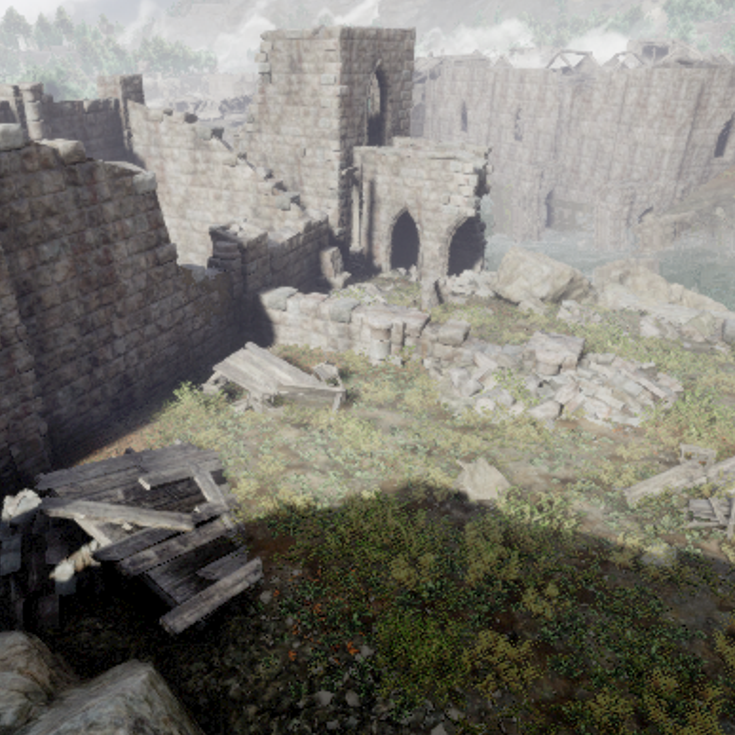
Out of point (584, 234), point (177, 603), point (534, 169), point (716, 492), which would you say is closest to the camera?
point (177, 603)

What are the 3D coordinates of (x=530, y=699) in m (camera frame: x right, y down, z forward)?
(2.11, 4.38, 8.13)

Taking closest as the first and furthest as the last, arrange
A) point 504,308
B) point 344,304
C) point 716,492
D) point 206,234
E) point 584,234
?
point 716,492
point 344,304
point 504,308
point 206,234
point 584,234

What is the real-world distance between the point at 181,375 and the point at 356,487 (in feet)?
25.2

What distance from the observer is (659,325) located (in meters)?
19.9

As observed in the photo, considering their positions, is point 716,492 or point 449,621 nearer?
point 449,621

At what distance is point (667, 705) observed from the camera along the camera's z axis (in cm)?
794

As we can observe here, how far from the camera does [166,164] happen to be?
2504 centimetres

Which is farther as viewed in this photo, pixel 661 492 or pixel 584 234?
pixel 584 234

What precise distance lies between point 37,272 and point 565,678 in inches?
483

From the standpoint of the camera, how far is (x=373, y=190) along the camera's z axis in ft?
90.6

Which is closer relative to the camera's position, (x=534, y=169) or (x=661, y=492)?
(x=661, y=492)

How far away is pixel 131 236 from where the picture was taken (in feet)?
48.4

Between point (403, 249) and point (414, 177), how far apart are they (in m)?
5.72

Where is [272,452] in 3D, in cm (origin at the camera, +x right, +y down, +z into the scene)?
(-224, 198, 1379)

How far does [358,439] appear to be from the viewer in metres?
14.0

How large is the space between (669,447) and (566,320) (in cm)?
771

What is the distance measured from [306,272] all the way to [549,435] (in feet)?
40.3

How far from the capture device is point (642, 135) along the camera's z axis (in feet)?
150

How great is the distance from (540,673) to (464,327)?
10.3 m

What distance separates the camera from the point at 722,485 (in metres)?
12.2

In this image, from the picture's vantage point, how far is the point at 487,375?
629 inches

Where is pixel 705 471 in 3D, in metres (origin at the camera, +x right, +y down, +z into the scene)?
(6.48, 2.05, 12.51)
